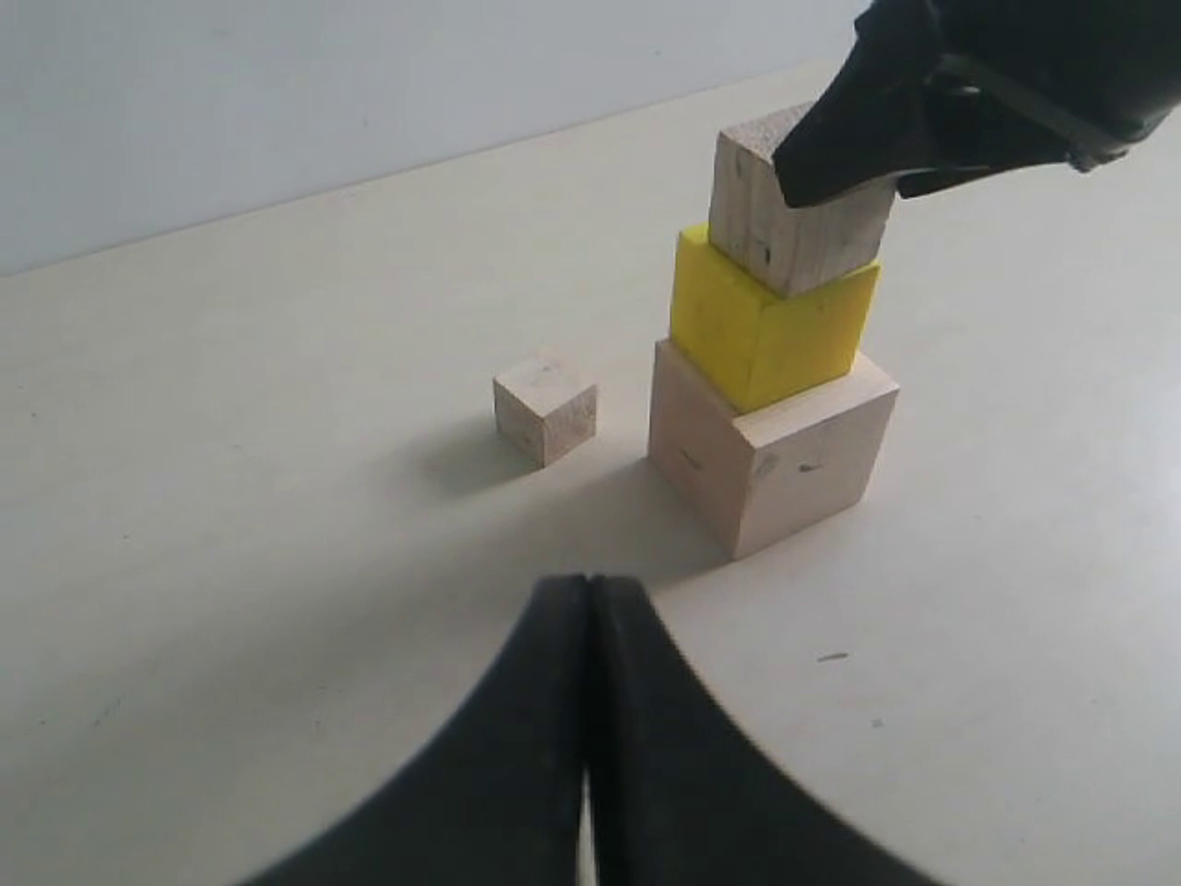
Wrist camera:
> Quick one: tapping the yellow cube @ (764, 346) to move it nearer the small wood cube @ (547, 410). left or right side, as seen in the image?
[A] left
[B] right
B
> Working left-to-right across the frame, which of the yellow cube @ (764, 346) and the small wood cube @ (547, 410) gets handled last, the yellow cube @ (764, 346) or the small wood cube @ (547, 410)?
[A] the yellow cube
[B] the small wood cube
A
